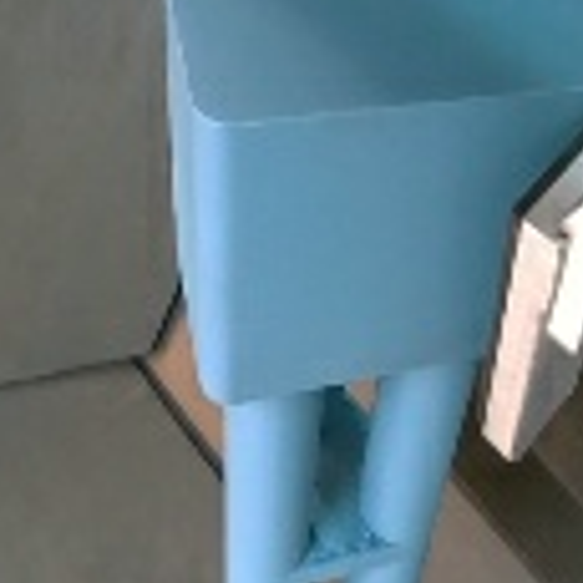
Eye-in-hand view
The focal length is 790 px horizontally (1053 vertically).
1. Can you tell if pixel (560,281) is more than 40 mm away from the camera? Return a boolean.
True
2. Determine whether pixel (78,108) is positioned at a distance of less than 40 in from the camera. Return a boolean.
True
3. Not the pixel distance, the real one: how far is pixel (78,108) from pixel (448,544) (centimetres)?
Looks like 30 cm.
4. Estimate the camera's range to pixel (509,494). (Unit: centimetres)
40 cm or so.
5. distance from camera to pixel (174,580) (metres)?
Depth: 0.49 m.
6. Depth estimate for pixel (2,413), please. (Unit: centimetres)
55 cm, roughly.
